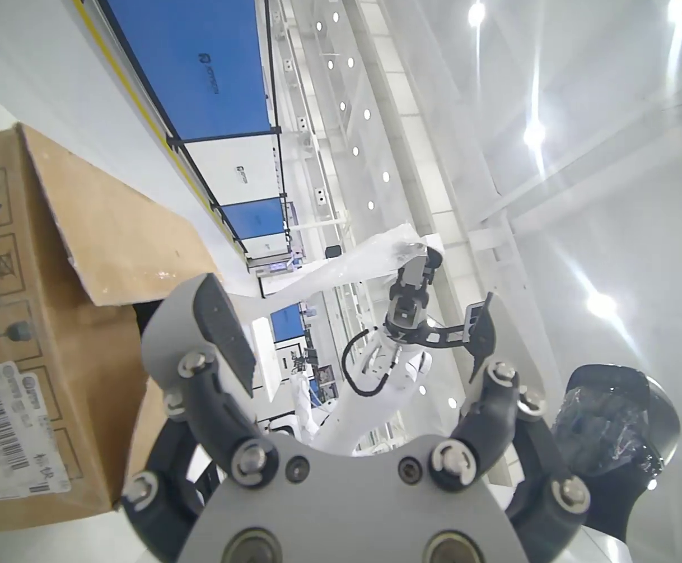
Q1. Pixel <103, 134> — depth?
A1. Pixel <103, 134> sits about 1.60 m away.

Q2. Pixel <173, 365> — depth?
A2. Pixel <173, 365> sits about 0.08 m away.

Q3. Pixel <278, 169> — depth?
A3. Pixel <278, 169> sits about 3.49 m away.

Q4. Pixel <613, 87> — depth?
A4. Pixel <613, 87> sits about 2.90 m away.

